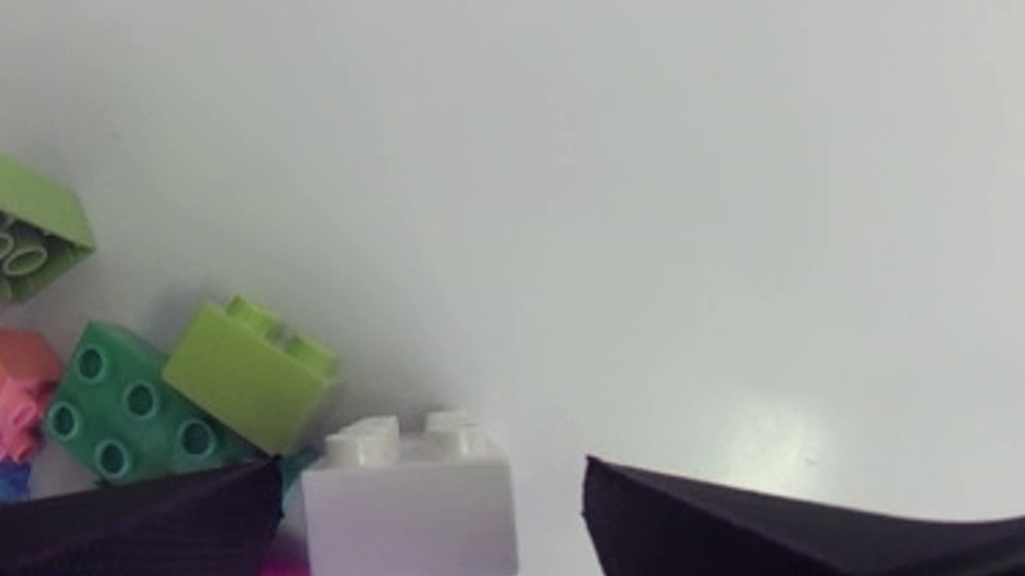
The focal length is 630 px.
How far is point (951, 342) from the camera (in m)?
0.156
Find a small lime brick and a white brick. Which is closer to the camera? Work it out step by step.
Small lime brick: pixel (250, 364), depth ≈ 12.1 cm
White brick: pixel (408, 510), depth ≈ 9.3 cm
Depths: 9.3 < 12.1
Closer to the camera: white brick
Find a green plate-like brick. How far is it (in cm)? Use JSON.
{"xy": [148, 408], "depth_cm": 13.1}
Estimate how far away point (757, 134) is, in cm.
16.1
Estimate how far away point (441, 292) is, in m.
0.155
